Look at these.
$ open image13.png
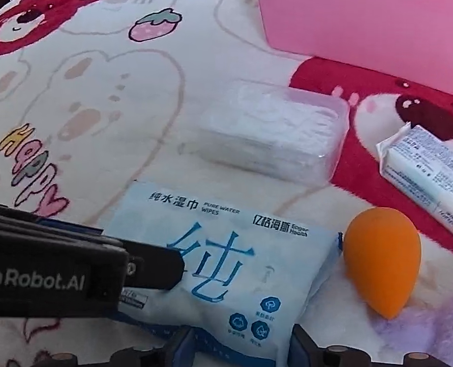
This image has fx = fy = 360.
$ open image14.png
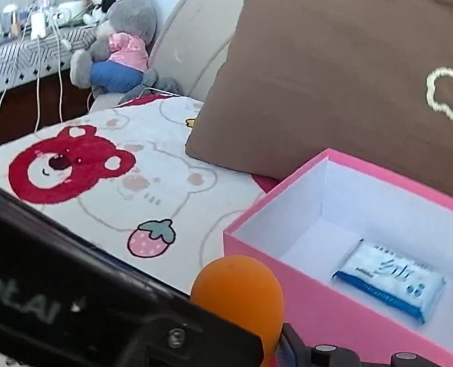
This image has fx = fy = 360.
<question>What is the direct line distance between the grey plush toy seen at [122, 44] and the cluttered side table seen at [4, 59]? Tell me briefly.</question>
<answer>I'd say 38.4 centimeters.</answer>
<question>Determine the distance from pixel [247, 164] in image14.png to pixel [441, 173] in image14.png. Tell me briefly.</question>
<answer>That's roughly 29.3 centimeters.</answer>
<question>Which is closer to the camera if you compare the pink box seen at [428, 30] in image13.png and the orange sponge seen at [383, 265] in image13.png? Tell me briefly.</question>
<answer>That would be the orange sponge.</answer>
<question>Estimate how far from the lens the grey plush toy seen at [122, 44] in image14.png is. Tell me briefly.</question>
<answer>I'd estimate 105.6 centimeters.</answer>
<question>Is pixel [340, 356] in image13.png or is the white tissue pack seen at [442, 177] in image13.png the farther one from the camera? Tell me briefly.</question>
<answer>The white tissue pack seen at [442, 177] in image13.png is further away.</answer>
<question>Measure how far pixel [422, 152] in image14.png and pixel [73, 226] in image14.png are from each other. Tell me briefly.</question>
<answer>47.0 centimeters or so.</answer>
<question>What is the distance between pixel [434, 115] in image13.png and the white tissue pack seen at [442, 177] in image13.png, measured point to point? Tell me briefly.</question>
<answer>Around 7.5 centimeters, point to point.</answer>
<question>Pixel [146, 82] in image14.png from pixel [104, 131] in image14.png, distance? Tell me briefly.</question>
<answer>That's roughly 43.6 centimeters.</answer>
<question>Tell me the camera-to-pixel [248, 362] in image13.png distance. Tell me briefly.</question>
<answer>Around 13.1 centimeters.</answer>
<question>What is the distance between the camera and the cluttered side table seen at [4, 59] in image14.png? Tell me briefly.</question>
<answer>Its depth is about 96.1 centimeters.</answer>
